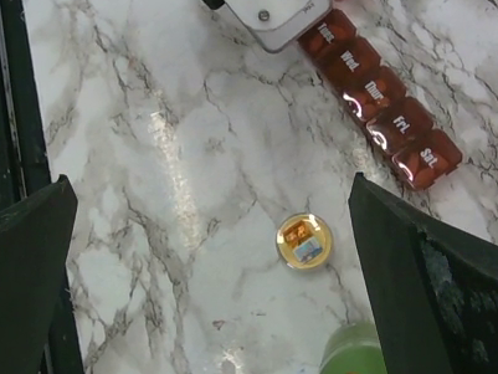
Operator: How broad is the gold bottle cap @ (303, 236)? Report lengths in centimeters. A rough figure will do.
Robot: 4 centimeters
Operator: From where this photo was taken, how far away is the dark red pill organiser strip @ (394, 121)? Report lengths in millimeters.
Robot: 331 millimeters
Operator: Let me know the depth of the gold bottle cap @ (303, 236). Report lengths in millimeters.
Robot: 332 millimeters
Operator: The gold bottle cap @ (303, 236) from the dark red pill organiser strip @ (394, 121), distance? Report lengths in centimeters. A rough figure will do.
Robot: 10 centimeters
